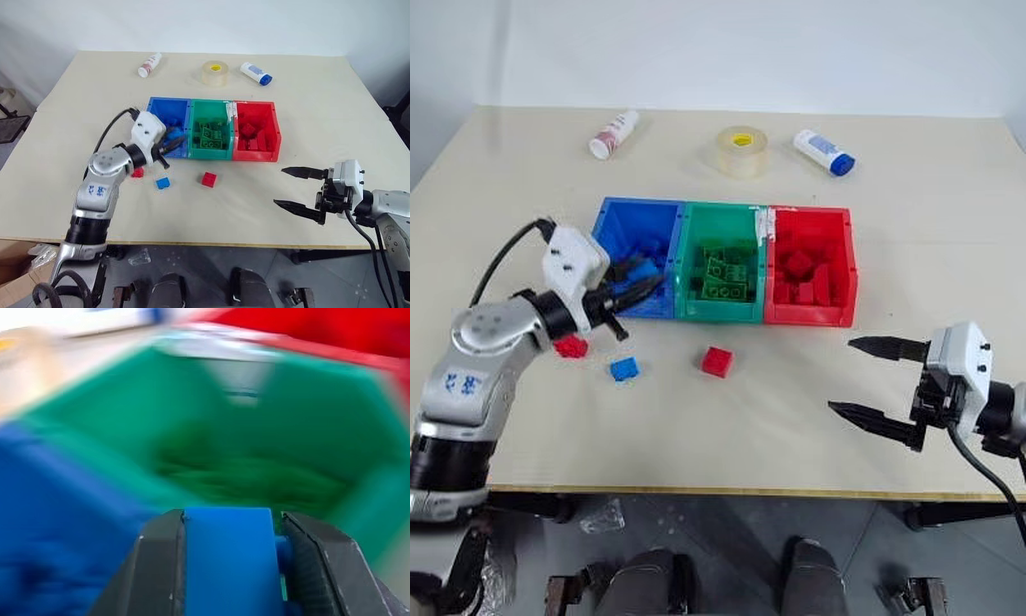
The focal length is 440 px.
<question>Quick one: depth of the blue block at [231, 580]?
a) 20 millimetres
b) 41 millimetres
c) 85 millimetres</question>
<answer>c</answer>
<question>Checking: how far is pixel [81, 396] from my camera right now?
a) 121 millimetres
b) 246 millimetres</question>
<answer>b</answer>
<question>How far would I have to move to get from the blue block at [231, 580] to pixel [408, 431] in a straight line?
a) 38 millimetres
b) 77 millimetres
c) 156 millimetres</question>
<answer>c</answer>
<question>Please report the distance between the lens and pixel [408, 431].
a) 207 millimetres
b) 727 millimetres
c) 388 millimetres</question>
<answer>a</answer>
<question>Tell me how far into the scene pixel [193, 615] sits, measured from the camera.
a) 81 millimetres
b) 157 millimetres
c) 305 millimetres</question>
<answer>a</answer>
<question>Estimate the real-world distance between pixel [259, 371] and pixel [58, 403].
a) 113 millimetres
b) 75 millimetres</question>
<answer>a</answer>
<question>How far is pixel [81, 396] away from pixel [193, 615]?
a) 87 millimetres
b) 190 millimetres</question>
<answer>b</answer>
